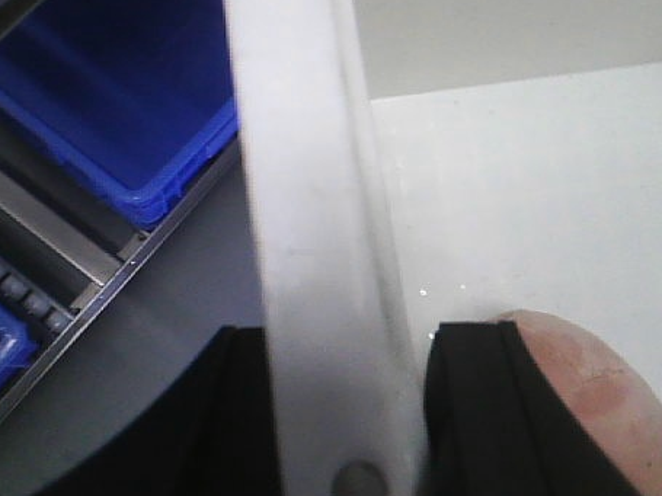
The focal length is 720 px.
Please give distance of the point at <459, 386> from the point at <633, 261>. I need it in inches. Round it. Use a full sentence.
In the real scene, the point at <459, 386> and the point at <633, 261> are separated by 10 inches, point to point.

I'd like the distance from the camera to the point at <408, 201>. I need it in inches. Round it. Use a full sentence.
In camera coordinates, the point at <408, 201> has a depth of 13 inches.

What distance is the point at <431, 163> from the camera at (inches)? Round it. Use a full sentence.
The depth at the point at <431, 163> is 13 inches.

I'd like the distance from the camera to the point at <459, 386>. I need it in inches. Round it. Use a full sentence.
The point at <459, 386> lies at roughly 4 inches from the camera.

From where the camera sits, does the point at <21, 428> lie nearer than the point at <322, 111>? Return a boolean.
false

Has the point at <575, 96> got more than 10 inches of space between it and the camera? Return a boolean.
true

I want to know how far the point at <575, 96> is from the point at <431, 163>. I need it in inches. Round it. Use a full sentence.
Taking depth into account, the point at <575, 96> and the point at <431, 163> are 3 inches apart.

Distance of the point at <633, 261> from the lens (inches)? Round it. Use a full sentence.
In camera coordinates, the point at <633, 261> has a depth of 13 inches.

